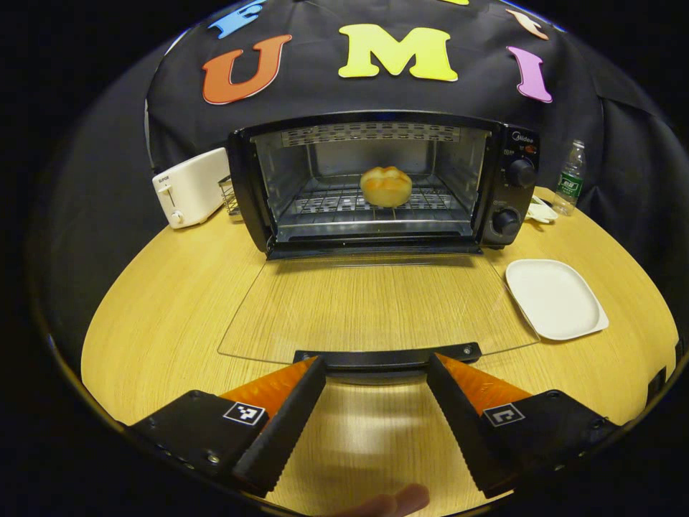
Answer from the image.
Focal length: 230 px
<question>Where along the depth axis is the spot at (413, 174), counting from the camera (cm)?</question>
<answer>38.8</answer>
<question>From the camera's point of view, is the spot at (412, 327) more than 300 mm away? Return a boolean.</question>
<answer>False</answer>
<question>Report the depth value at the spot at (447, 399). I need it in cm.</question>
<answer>8.9</answer>
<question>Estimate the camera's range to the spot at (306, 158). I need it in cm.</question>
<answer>37.4</answer>
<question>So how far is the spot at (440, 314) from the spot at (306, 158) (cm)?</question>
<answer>35.8</answer>
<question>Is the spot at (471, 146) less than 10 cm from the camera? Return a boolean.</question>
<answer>False</answer>
